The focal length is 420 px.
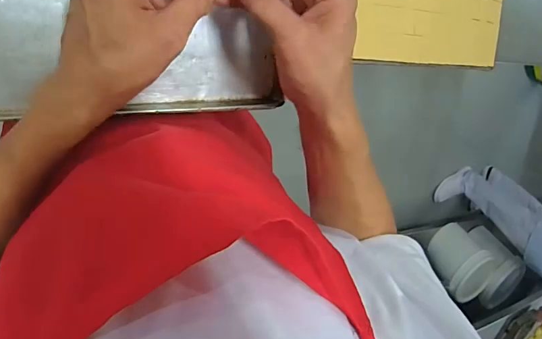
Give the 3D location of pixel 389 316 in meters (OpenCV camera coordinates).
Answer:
(0.088, 0.099, 0.268)

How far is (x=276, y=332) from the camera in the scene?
8.54 inches

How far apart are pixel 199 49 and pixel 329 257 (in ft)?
0.690

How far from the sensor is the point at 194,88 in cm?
37.4

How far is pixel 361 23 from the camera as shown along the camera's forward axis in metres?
0.536

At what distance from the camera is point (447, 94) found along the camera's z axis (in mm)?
1672

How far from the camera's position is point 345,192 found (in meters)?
0.371

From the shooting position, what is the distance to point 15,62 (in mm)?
297

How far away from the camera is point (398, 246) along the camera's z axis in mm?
390

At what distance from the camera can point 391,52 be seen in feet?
1.890

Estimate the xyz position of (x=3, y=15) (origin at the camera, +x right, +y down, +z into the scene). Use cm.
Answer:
(-21.7, -13.1, 27.8)

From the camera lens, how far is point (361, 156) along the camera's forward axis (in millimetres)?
347

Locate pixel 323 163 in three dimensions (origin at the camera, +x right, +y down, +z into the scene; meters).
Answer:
(0.047, -0.005, 0.362)
